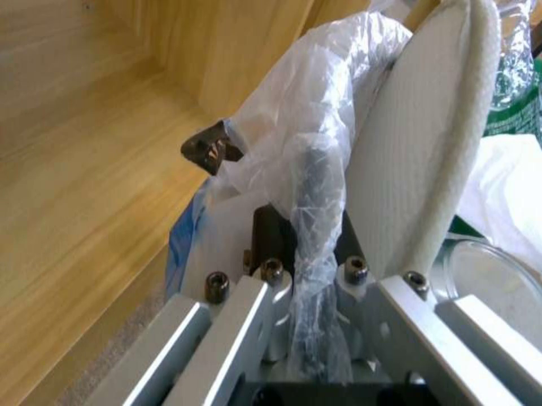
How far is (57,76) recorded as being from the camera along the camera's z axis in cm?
38.0

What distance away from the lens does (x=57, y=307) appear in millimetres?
264

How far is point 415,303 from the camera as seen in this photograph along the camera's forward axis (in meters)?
0.08

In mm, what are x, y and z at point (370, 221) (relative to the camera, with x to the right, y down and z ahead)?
(48, 6, 134)

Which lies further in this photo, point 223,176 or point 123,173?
point 123,173

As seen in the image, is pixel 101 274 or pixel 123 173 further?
pixel 123 173

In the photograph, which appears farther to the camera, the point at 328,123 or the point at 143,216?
the point at 143,216

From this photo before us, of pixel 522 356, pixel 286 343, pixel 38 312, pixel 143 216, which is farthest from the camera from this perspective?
pixel 143 216

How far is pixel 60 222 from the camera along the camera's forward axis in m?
0.30

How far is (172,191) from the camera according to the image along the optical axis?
14.78 inches

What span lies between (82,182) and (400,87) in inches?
13.76

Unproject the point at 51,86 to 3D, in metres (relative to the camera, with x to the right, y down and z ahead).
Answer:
(-0.297, -0.121, 0.369)

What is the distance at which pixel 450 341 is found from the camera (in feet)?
0.22

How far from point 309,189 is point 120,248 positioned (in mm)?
277

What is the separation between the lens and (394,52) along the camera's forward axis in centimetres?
14.4

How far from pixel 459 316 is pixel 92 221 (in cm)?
34.9

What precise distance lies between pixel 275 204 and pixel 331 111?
4.0 cm

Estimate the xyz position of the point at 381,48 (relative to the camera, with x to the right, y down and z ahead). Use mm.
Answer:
(58, -61, 142)

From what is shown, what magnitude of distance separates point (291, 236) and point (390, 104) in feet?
0.24

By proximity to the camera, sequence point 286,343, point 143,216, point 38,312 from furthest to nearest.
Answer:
point 143,216 → point 38,312 → point 286,343

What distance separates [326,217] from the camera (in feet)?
0.36

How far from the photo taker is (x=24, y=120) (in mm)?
333

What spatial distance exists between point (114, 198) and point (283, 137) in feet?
0.93
